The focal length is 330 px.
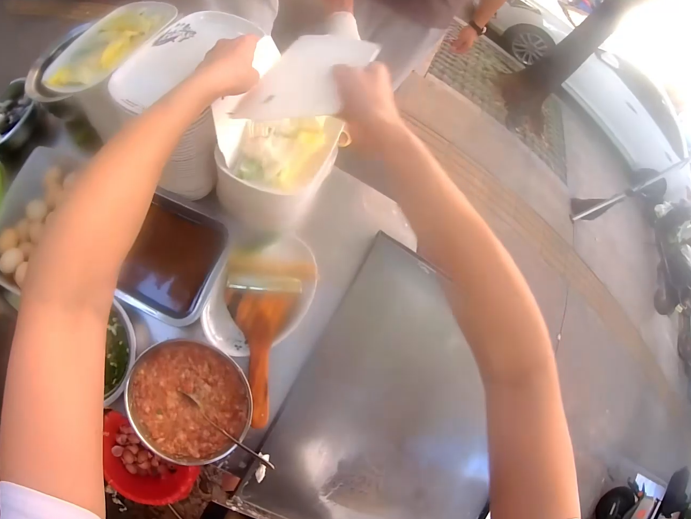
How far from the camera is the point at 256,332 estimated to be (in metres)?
0.483

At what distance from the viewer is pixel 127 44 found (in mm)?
331

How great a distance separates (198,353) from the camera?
15.73 inches

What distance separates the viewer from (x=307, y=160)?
42.8cm

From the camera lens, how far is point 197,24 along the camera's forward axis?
0.371 meters

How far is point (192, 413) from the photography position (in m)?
0.378

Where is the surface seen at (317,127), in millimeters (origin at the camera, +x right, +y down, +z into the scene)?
(-36, -190, 447)

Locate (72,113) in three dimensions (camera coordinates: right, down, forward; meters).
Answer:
(-0.566, -0.332, 0.472)

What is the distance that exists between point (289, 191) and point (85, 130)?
539mm

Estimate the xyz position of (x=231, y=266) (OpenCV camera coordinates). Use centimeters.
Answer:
(-17.9, 1.0, 50.1)

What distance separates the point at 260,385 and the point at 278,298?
0.141 metres

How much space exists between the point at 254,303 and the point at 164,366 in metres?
0.174

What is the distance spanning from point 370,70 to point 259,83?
0.129 metres

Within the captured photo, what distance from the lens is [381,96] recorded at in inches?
10.62

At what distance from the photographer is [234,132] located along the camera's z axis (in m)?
0.393

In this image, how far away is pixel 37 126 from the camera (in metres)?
0.452
